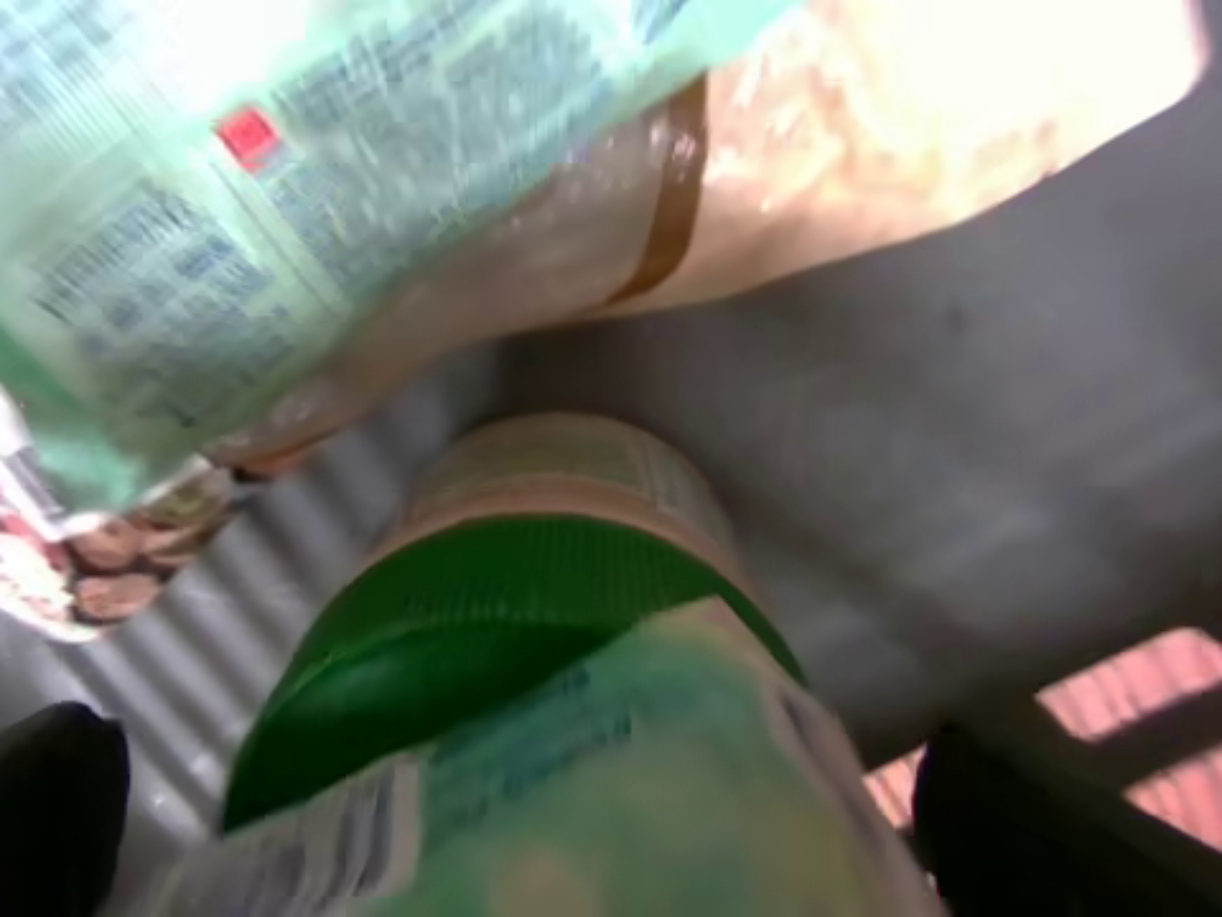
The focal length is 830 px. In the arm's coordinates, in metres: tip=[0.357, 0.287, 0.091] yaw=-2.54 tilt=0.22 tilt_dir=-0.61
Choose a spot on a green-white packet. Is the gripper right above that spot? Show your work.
Green-white packet: pixel (653, 793)
Going straight down, the gripper lands at: (535, 542)
Gap right in the image ≈ 0.014 m
Gap up in the image ≈ 0.017 m, after correcting for the viewing angle (in raw pixels, the point is below the landing spot)
Image right, in the arm's axes = (cos(yaw), sin(yaw)) = (cos(-2.54), sin(-2.54)) = (-0.824, -0.566)
Image up, in the arm's axes = (-sin(yaw), cos(yaw)) = (0.566, -0.824)
Move = gap right × image right + gap up × image up = 0.014 × (-0.824, -0.566) + 0.017 × (0.566, -0.824) = (-0.002, -0.022) m
New position = tip + move = (0.357, 0.287) + (-0.002, -0.022) = (0.355, 0.265) m
Length of the move = √((-0.002)² + (-0.022)²) = 0.022 m
Lined up (within 0.02 m)? 0.022 ≥ 0.02, so no
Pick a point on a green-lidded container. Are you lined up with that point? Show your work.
Green-lidded container: pixel (563, 533)
Going straight down, the gripper lands at: (535, 542)
Gap right in the image ≈ 0.006 m
Gap up in the image ≈ 0.025 m
Image right, in the arm's axes = (cos(yaw), sin(yaw)) = (cos(-2.54), sin(-2.54)) = (-0.824, -0.566)
Image up, in the arm's axes = (-sin(yaw), cos(yaw)) = (0.566, -0.824)
Move = gap right × image right + gap up × image up = 0.006 × (-0.824, -0.566) + 0.025 × (0.566, -0.824) = (0.009, -0.024) m
New position = tip + move = (0.357, 0.287) + (0.009, -0.024) = (0.366, 0.263) m
Length of the move = √(0.009² + (-0.024)²) = 0.026 m
Lined up (within 0.02 m)? 0.026 ≥ 0.02, so no
